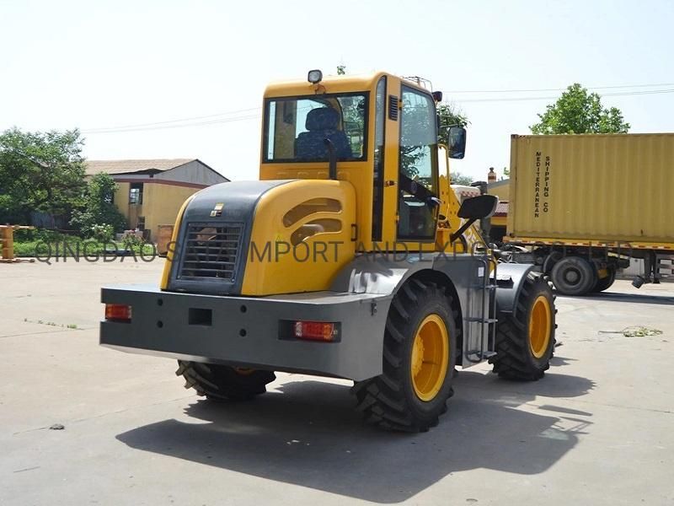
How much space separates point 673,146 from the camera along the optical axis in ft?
61.5

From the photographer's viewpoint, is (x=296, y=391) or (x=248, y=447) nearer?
(x=248, y=447)

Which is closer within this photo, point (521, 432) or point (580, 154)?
point (521, 432)

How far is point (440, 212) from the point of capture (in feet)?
23.7

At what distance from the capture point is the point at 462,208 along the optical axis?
22.3 ft

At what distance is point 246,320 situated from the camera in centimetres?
522

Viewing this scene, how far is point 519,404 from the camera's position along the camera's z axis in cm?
716

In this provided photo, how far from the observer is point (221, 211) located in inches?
223

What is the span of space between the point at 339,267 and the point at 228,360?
4.08 ft

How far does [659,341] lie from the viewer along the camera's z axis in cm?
1162

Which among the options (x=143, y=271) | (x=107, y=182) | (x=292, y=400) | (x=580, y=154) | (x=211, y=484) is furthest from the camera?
(x=107, y=182)

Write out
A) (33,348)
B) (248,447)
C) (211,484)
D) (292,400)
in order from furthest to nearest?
1. (33,348)
2. (292,400)
3. (248,447)
4. (211,484)

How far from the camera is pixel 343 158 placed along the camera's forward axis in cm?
633

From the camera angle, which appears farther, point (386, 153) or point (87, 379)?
point (87, 379)

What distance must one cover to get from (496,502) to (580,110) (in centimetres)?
3972

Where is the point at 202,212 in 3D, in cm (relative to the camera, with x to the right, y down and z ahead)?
(-104, -32, 577)

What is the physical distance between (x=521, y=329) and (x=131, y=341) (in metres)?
4.15

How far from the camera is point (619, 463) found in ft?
17.4

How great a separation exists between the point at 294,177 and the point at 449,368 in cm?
213

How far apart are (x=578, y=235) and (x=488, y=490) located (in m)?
16.2

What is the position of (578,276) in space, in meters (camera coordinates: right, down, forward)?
(6.49, 0.62, 20.11)

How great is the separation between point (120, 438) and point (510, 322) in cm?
416

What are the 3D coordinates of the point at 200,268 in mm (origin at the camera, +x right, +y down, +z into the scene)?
(-1041, 119, 5688)
